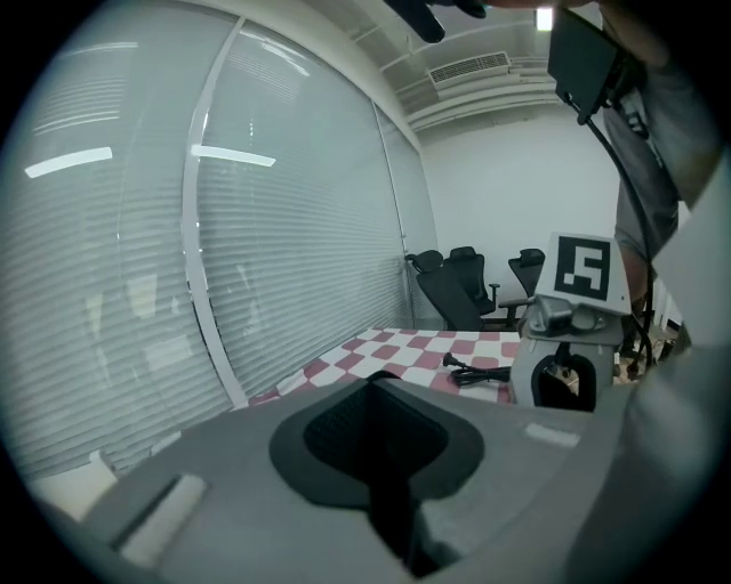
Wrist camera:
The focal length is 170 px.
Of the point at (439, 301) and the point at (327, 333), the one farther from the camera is the point at (439, 301).
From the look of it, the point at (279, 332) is 0.451 m from the camera.
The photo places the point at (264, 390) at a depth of 0.389 m.
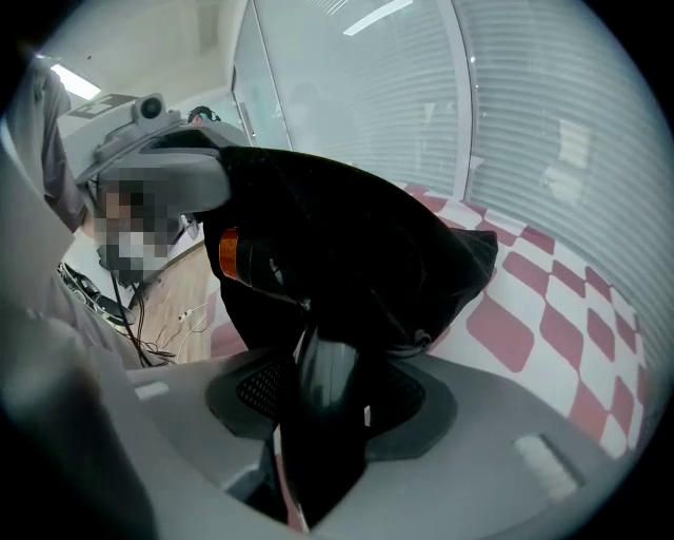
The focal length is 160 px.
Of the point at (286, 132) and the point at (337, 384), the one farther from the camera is the point at (286, 132).
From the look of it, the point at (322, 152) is 0.752 m from the camera.
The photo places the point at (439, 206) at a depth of 0.334 m.
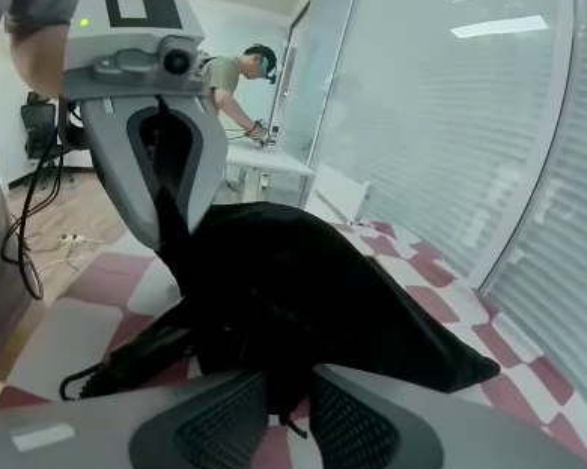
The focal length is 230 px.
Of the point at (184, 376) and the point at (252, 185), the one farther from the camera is the point at (252, 185).
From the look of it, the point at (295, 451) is 0.103 m from the camera.
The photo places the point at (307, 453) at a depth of 0.103 m.
